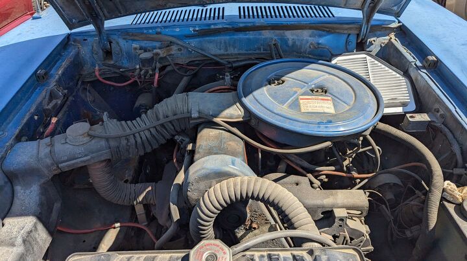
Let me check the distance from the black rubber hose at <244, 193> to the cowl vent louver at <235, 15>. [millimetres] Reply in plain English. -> I'd say 801 mm.
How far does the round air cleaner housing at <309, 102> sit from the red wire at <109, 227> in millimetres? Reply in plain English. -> About 658 mm.
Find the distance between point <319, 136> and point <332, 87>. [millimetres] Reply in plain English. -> That's roughly 214 mm.
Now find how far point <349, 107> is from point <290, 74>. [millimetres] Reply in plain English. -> Close to 212 mm.
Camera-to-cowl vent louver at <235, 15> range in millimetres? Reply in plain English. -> Approximately 1485 mm.
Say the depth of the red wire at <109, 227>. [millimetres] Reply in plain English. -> Close to 1162 mm.
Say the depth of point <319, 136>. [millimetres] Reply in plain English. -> Depth: 1029 mm.
